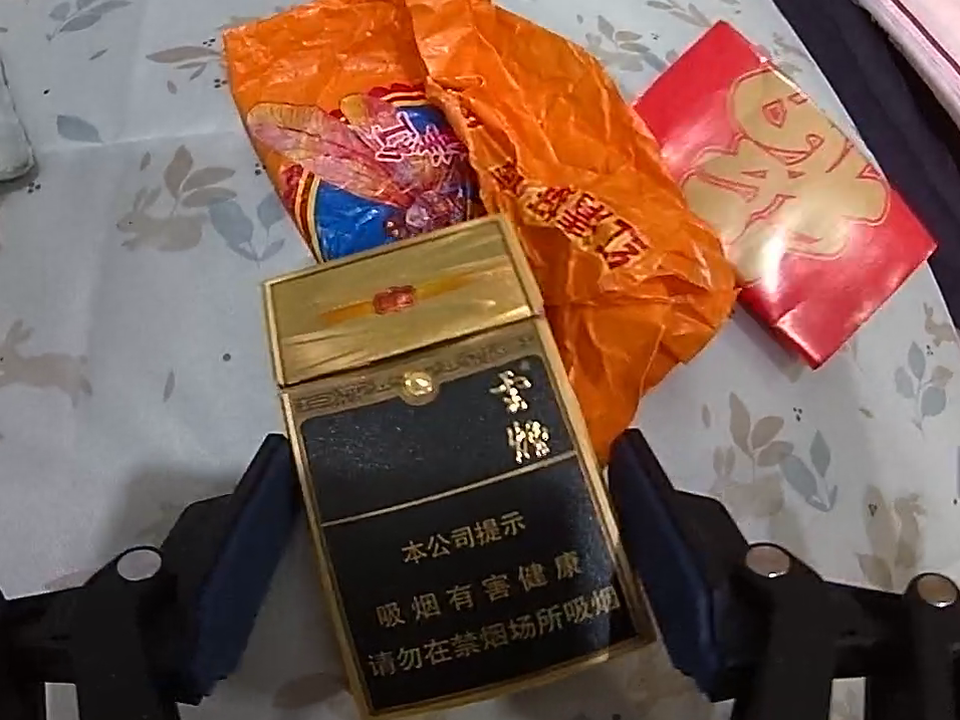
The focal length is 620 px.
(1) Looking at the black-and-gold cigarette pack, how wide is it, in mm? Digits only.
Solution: 51
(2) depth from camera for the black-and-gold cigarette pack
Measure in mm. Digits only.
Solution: 95
